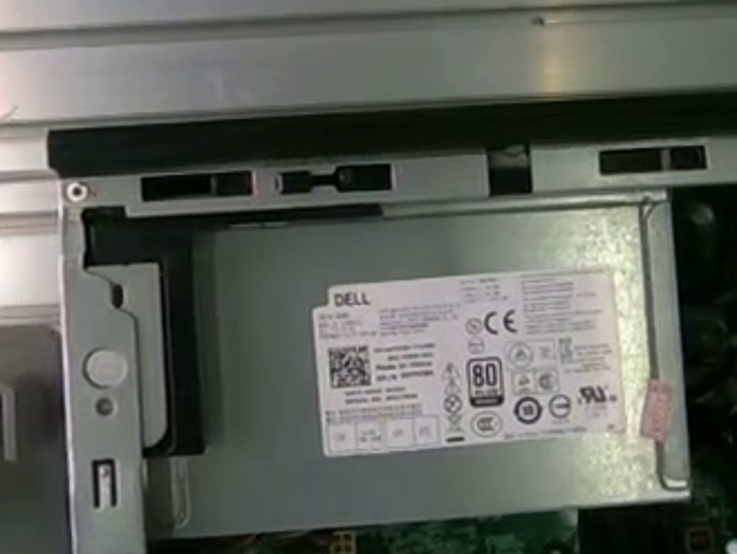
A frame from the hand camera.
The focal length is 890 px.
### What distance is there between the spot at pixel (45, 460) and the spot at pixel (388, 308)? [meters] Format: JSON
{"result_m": 0.21}

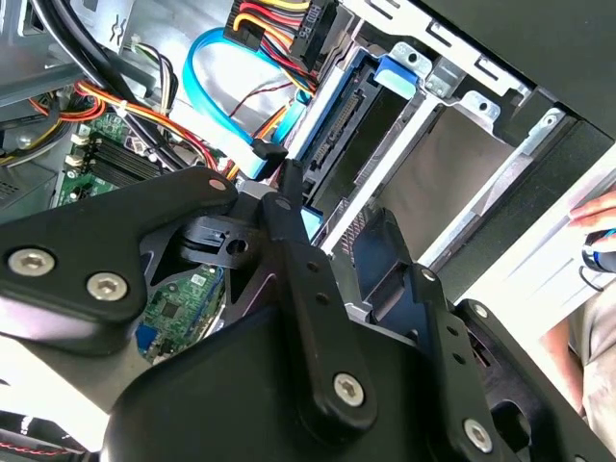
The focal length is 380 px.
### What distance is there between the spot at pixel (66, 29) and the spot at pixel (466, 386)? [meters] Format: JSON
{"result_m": 0.22}

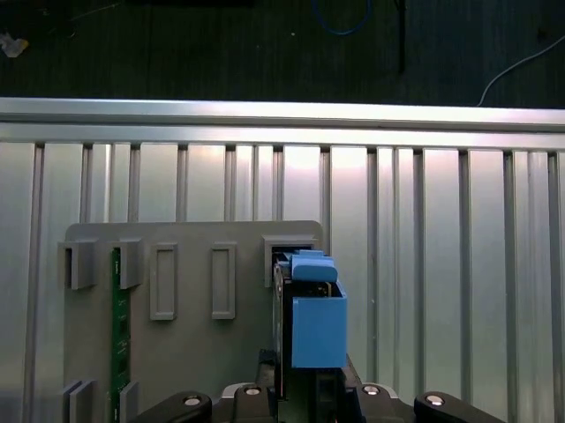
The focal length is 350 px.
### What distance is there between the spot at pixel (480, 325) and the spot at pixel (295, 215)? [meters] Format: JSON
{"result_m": 0.18}

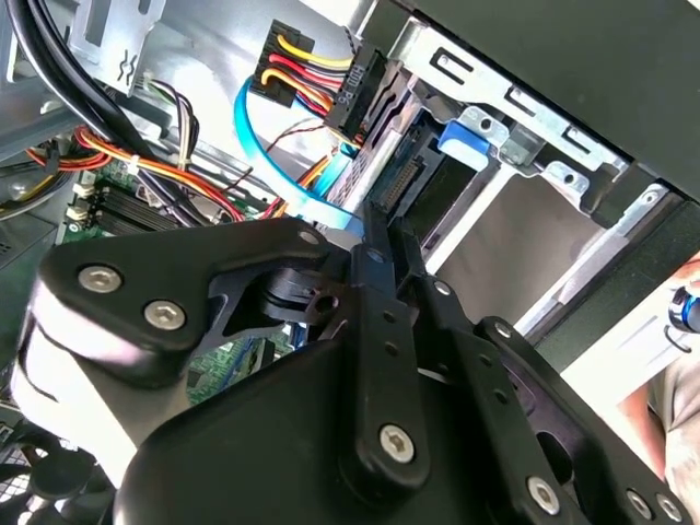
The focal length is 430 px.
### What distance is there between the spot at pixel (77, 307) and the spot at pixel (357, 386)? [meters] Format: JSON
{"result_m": 0.05}

